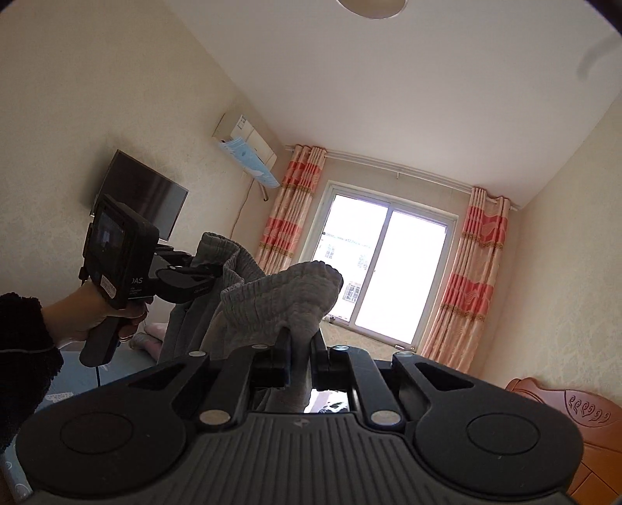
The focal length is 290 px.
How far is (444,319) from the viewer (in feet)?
7.397

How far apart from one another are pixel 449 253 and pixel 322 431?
2.818 metres

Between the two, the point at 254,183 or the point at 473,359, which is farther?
the point at 254,183

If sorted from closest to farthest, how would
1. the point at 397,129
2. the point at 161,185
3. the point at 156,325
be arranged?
the point at 156,325
the point at 161,185
the point at 397,129

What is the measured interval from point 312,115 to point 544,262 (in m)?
2.309

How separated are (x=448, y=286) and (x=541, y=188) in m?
1.270

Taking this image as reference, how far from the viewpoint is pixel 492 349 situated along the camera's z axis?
82.14 inches

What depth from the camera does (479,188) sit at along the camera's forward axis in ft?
7.704

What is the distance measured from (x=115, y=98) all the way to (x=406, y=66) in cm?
183.3

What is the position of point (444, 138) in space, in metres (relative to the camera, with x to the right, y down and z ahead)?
(1.152, -1.029, 1.957)

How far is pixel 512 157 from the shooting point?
1696 millimetres

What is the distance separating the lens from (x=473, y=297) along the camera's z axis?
2.219m

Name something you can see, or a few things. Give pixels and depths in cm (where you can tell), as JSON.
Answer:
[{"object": "wooden headboard", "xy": [594, 437]}, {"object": "sweatpants", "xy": [280, 299]}, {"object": "bed", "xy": [74, 385], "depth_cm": 82.8}]

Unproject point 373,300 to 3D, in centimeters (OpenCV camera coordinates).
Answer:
(71.4, 33.9, 277.3)

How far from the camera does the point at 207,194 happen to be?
2.368m

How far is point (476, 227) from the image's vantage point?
7.573 ft

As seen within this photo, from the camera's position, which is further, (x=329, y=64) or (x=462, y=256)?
(x=462, y=256)

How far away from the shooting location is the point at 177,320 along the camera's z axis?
277 mm
